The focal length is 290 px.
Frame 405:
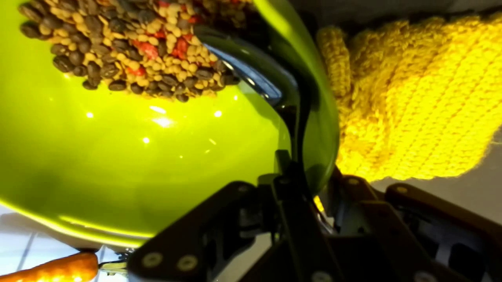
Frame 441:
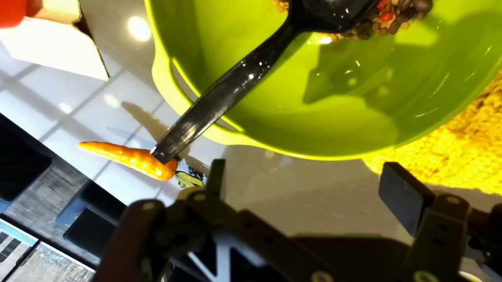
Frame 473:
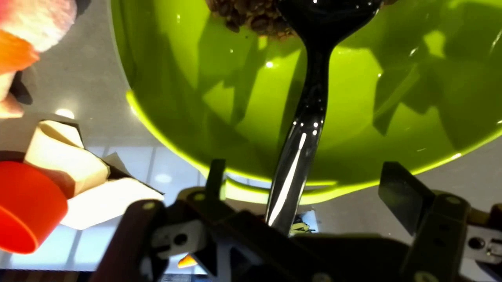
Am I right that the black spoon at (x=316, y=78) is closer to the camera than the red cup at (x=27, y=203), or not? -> yes
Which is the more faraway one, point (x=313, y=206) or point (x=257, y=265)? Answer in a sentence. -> I think point (x=313, y=206).
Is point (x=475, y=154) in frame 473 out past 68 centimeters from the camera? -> no
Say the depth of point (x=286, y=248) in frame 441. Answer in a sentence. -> It's about 8.0 centimeters away.
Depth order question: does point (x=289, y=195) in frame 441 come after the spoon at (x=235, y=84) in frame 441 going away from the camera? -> yes
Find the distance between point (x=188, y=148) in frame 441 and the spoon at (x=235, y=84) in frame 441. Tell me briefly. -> roughly 25.6 centimeters
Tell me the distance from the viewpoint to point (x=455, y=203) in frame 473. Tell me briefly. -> Depth: 11.2 centimeters.
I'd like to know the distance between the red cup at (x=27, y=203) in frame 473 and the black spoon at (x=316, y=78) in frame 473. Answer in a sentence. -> The distance is about 27.3 centimeters.
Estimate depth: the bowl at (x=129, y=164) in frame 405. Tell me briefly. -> Estimated at 21.8 centimeters.
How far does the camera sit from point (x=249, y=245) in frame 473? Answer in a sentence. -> The depth is 8.3 centimeters.
